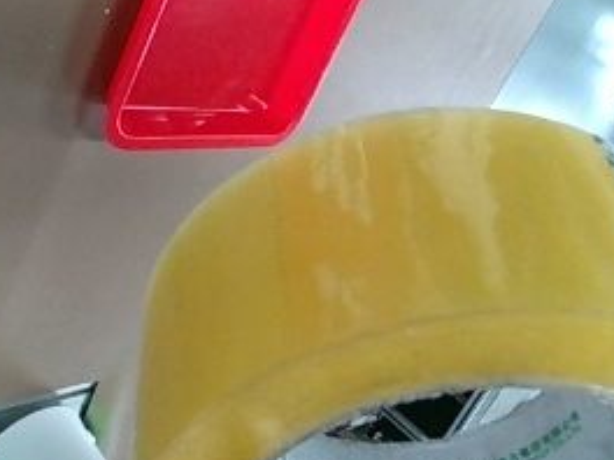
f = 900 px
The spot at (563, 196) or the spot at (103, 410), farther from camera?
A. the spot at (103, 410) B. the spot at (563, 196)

A

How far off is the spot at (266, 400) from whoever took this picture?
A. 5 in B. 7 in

A

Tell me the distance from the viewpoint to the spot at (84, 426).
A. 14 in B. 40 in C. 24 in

B

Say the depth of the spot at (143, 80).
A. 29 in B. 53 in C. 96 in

A

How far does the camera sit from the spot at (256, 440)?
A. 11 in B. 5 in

B

